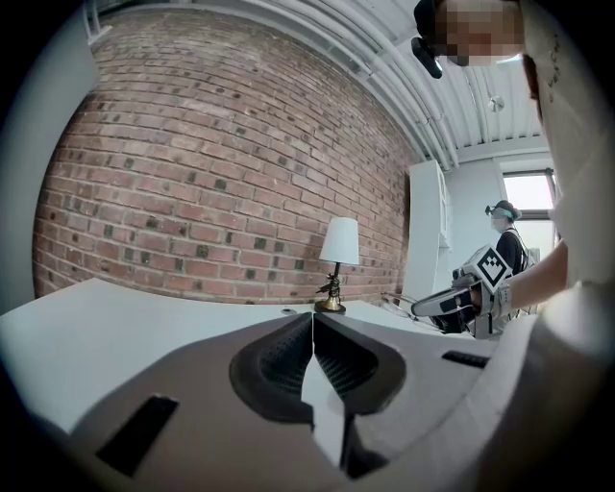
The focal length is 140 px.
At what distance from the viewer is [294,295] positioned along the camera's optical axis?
599 millimetres

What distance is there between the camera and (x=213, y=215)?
16.87 inches

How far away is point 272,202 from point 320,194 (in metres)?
0.237

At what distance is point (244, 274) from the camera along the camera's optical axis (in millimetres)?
490

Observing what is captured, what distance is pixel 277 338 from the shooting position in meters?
0.064

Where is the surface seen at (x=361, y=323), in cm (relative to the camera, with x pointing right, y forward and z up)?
(3.3, 8.1, -5.0)

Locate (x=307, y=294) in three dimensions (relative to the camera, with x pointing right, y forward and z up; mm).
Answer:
(-10, 632, -228)

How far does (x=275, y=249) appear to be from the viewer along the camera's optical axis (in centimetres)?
54.9

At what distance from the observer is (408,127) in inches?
48.65

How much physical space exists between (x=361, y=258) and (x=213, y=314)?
0.764 m

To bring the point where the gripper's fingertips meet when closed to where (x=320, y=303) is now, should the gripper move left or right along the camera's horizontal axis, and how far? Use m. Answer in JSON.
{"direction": "right", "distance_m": 0.038}

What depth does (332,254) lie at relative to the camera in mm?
517

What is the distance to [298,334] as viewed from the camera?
8.1 centimetres

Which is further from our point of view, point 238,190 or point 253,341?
point 238,190

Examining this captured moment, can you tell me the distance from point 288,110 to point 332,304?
897 mm

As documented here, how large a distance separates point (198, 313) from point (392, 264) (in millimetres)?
1201

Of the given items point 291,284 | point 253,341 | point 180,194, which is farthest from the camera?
point 291,284

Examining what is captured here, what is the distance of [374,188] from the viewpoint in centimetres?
88.1

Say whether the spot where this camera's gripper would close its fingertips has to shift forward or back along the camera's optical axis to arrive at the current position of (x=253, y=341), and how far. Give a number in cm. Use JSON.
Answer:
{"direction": "back", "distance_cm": 4.9}

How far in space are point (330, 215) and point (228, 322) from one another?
1.938 ft

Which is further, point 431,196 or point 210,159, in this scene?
point 431,196

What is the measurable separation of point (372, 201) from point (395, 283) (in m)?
0.721

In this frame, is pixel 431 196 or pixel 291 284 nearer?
pixel 291 284

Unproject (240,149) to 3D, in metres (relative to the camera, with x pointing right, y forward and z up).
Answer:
(-0.256, 0.456, 0.354)

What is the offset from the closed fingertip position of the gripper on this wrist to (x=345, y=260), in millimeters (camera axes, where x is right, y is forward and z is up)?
(121, 396, -7)

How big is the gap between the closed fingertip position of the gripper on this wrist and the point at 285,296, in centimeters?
50.7

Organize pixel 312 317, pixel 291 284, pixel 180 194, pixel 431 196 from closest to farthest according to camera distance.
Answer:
pixel 312 317
pixel 180 194
pixel 291 284
pixel 431 196
